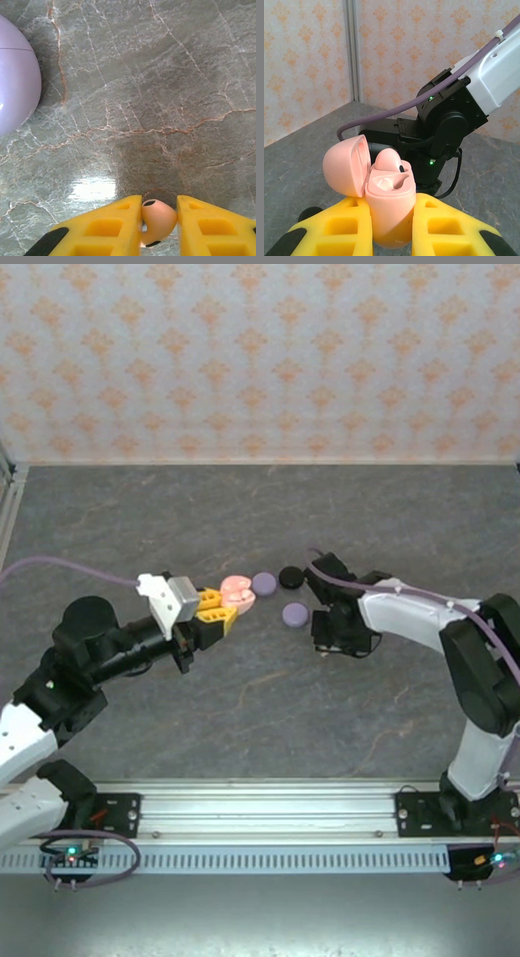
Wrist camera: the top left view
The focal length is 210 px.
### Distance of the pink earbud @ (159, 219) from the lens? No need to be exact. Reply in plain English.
From the viewpoint of this photo, the pink earbud @ (159, 219) is 8 centimeters away.

